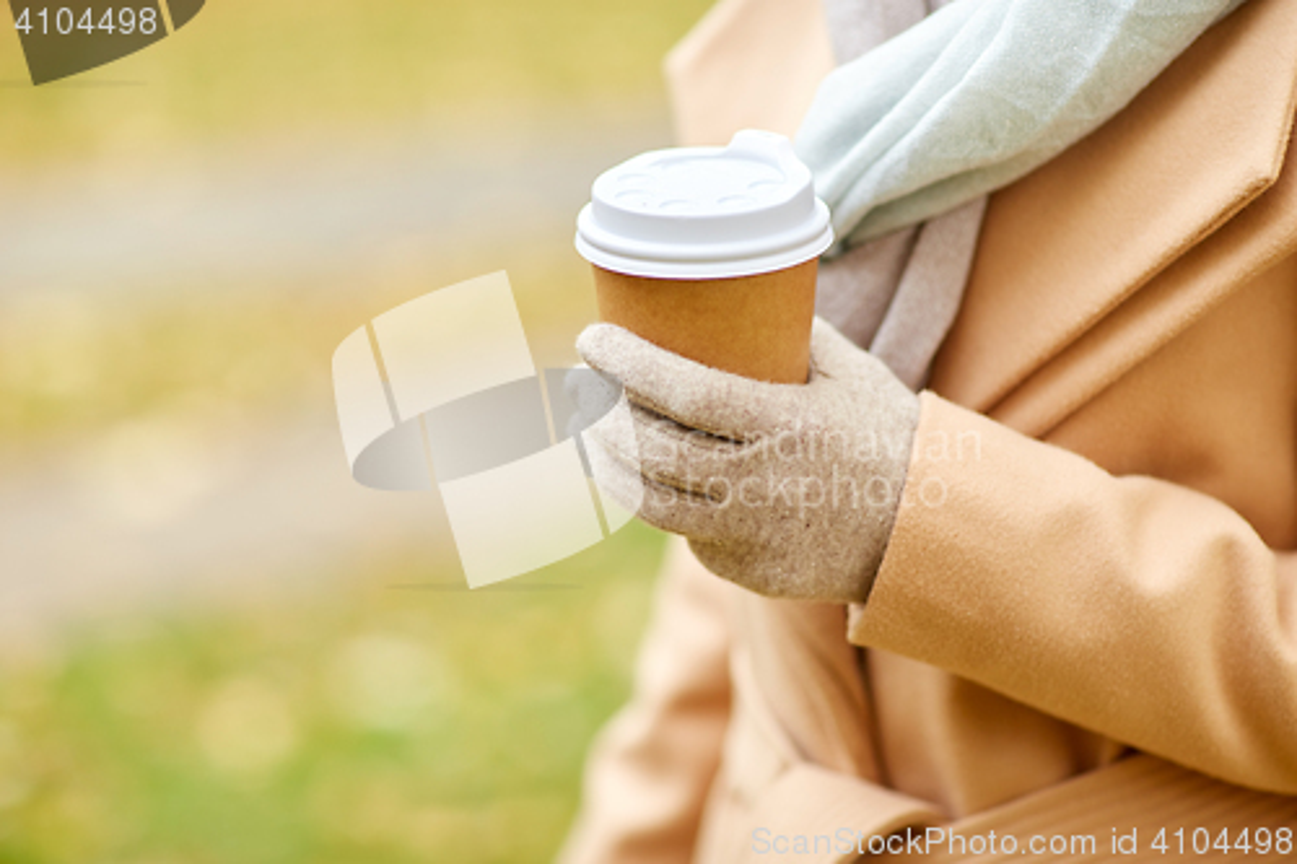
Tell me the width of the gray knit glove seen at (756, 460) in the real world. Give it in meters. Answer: 0.097m or so.
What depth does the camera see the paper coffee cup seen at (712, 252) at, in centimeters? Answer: Somewhere near 53.7cm.
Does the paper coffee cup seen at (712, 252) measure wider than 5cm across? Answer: Yes.
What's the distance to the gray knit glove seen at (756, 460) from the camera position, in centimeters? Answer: 56.0cm, roughly.
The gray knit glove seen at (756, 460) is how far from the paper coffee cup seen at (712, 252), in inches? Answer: My estimate is 3.0in.
